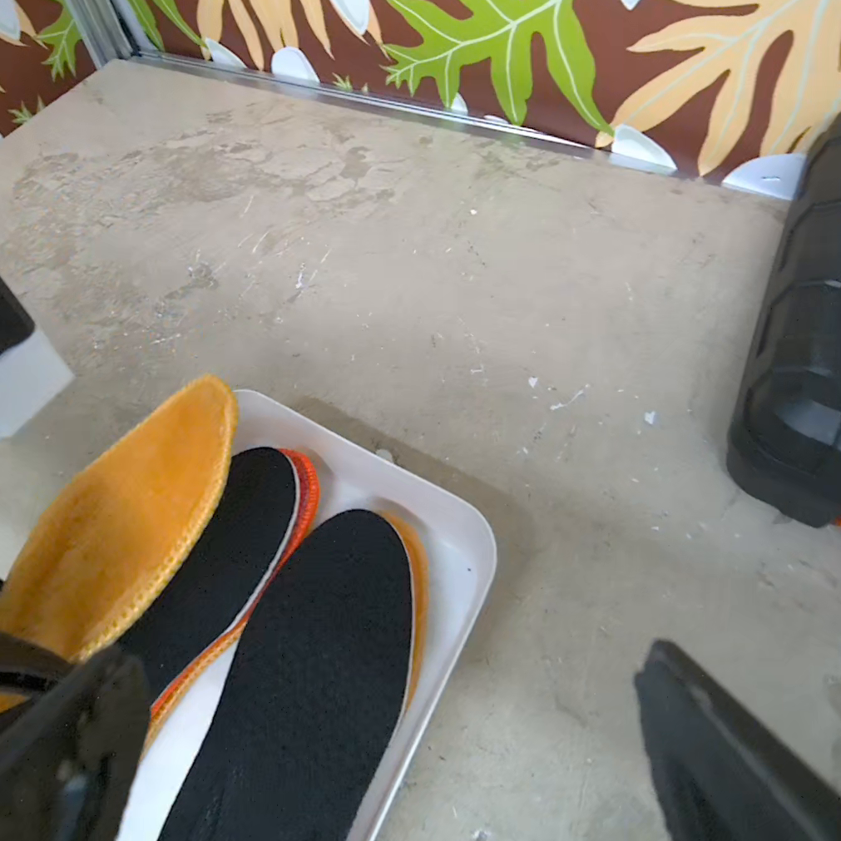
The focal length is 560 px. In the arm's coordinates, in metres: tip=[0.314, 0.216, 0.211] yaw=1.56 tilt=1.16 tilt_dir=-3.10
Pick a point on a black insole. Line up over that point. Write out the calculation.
Black insole: pixel (314, 685)
Where the gripper would land: (432, 789)
Offset right in the image ≈ -0.050 m
Offset up in the image ≈ 0.032 m
Image right, in the arm's axes = (cos(yaw), sin(yaw)) = (cos(1.56), sin(1.56)) = (0.011, 1.000)
Image up, in the arm's axes = (-sin(yaw), cos(yaw)) = (-1.000, 0.011)
Move = offset right × image right + offset up × image up = -0.050 × (0.011, 1.000) + 0.032 × (-1.000, 0.011) = (-0.033, -0.050) m
Goal = tip + move = (0.314, 0.216) + (-0.033, -0.050) = (0.281, 0.166) m
Distance to move = √((-0.033)² + (-0.050)²) = 0.060 m
Lined up before the move (within 0.02 m)? 0.060 ≥ 0.02, so no
